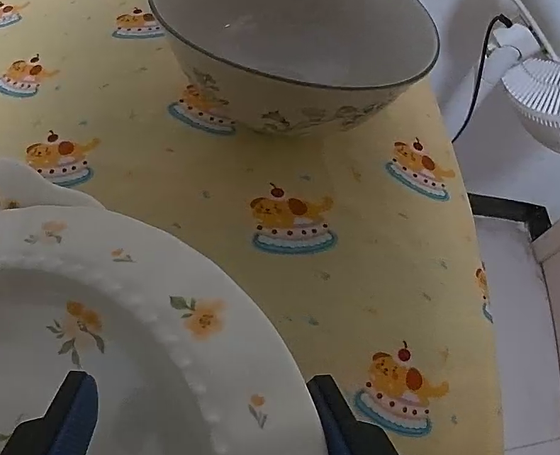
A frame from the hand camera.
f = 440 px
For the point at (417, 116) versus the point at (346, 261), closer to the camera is the point at (346, 261).
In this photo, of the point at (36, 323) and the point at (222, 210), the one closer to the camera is the point at (36, 323).
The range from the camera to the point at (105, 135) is 8 inches.
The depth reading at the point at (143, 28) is 10 inches.
